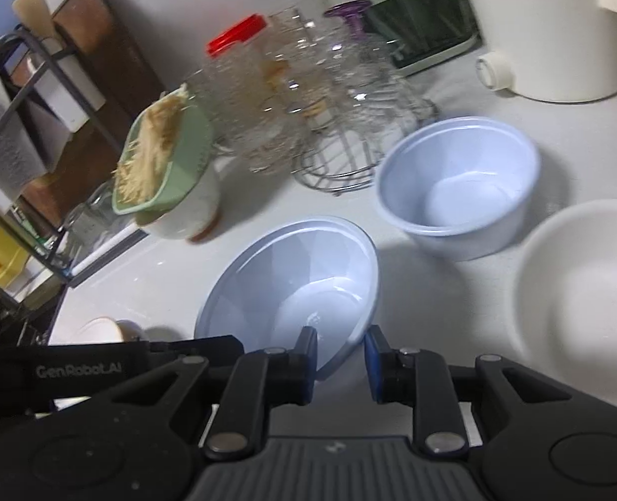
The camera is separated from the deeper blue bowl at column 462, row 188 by 28 cm.
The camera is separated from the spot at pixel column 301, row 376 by 9 cm.
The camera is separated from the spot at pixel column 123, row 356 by 12 cm.
